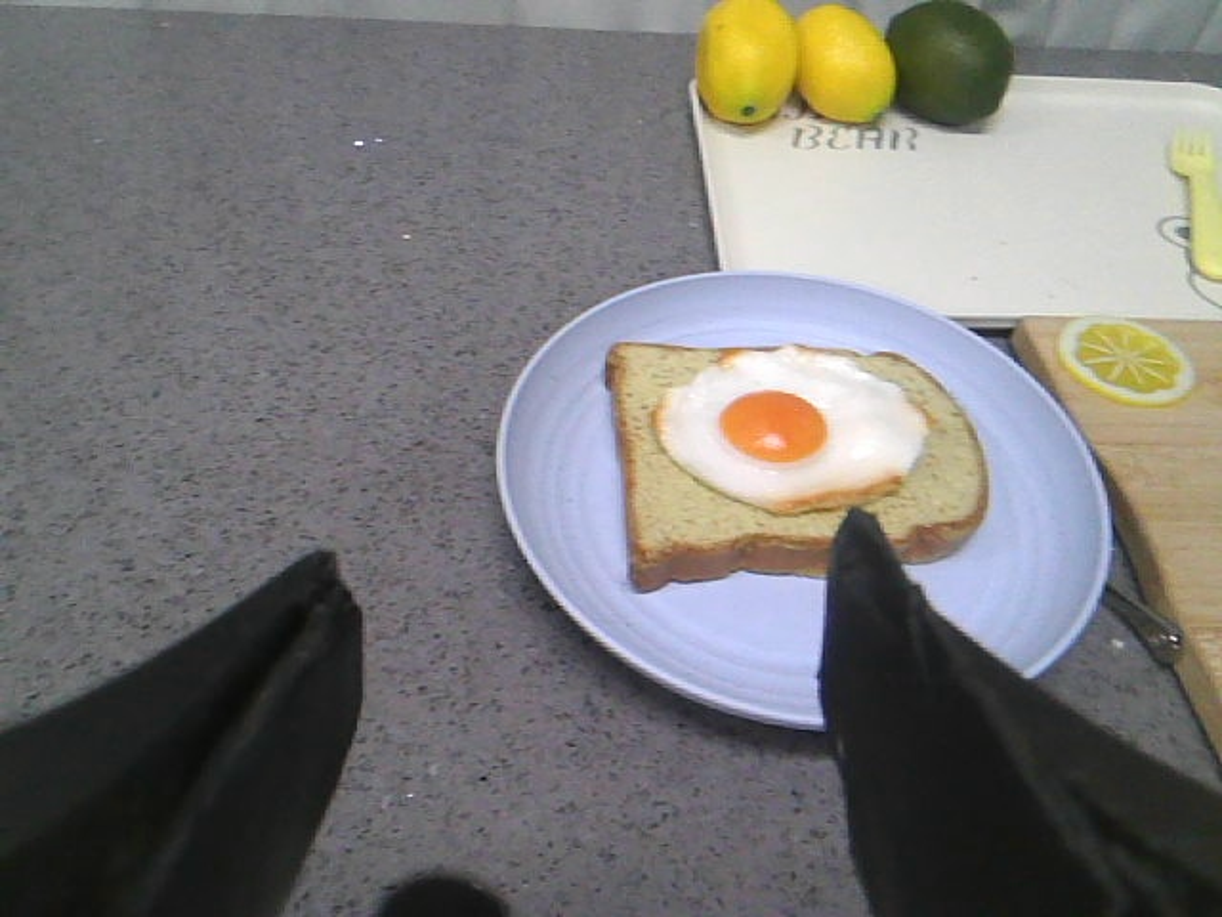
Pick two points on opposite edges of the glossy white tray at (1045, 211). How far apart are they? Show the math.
Actual size: about 28.5 cm
Edges: (711, 208), (1185, 197)
Size in the image = sqrt((1185 - 711)^2 + (208 - 197)^2) = 474 px
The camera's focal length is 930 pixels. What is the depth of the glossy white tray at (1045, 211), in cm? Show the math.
Depth = focal length * actual size / size in the image = 930 * 28.5 / 474 = 55.9 cm
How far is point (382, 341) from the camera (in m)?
0.436
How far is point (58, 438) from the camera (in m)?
0.381
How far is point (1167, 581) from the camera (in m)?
0.339
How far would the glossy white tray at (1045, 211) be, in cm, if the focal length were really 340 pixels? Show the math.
Depth = focal length * actual size / size in the image = 340 * 28.5 / 474 = 20.4 cm
